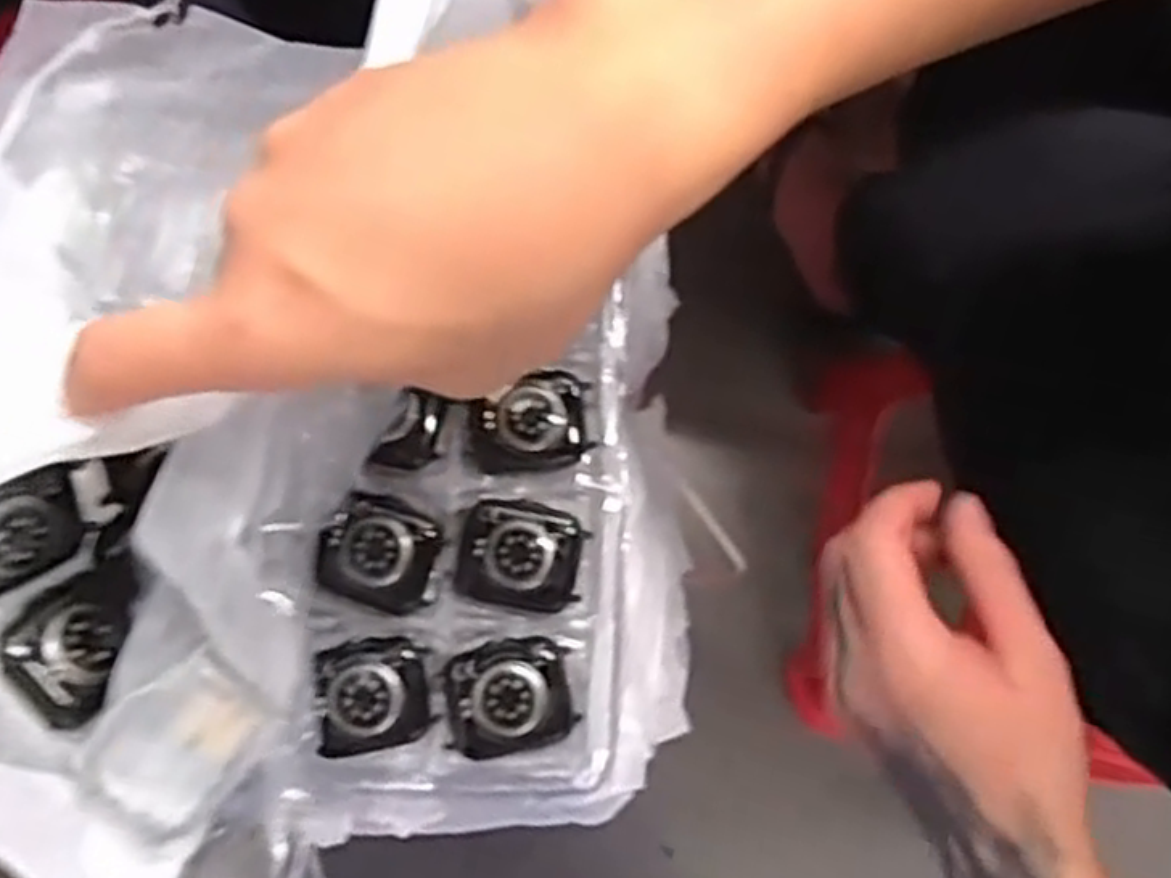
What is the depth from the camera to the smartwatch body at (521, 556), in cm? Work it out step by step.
Edges: (457, 545), (580, 566)
True size across the line of sight ≈ 4.6 cm
Apparent size = √((580 - 457)² + (566 - 545)²) = 125 px
Focal length ≈ 1110 px
Distance from the camera = focal length × true size / apparent size = 1110 × 4.6 / 125 = 40.8 cm
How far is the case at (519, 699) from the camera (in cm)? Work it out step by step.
Edges: (447, 713), (571, 689)
True size across the line of sight ≈ 4.4 cm
Apparent size = √((571 - 447)² + (713 - 689)²) = 126 px
Distance from the camera = focal length × true size / apparent size = 1110 × 4.4 / 126 = 38.8 cm
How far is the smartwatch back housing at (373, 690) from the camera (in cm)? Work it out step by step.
Edges: (371, 638), (371, 753)
True size across the line of sight ≈ 4.1 cm
Apparent size = 753 - 638 = 115 px
Distance from the camera = focal length × true size / apparent size = 1110 × 4.1 / 115 = 39.6 cm
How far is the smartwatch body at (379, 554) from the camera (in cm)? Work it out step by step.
Edges: (320, 536), (435, 567)
True size across the line of sight ≈ 4.3 cm
Apparent size = √((435 - 320)² + (567 - 536)²) = 119 px
Distance from the camera = focal length × true size / apparent size = 1110 × 4.3 / 119 = 40.1 cm
